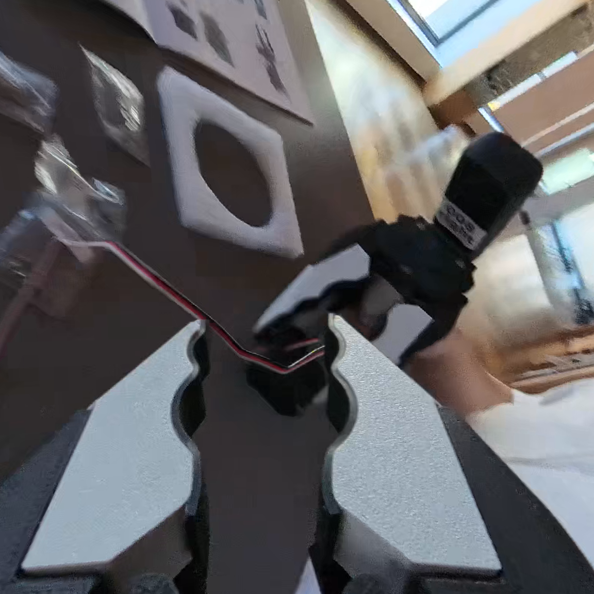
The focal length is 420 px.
depth of the spot at (418, 21)
Answer in mm.
=> 5546 millimetres
Which sits in front relative to the camera, the spot at (331, 193) or the spot at (521, 533)?
=> The spot at (521, 533)
Tell me how far into the scene the spot at (75, 341) sits, measured from the camera. Answer in mm.
=> 196 millimetres
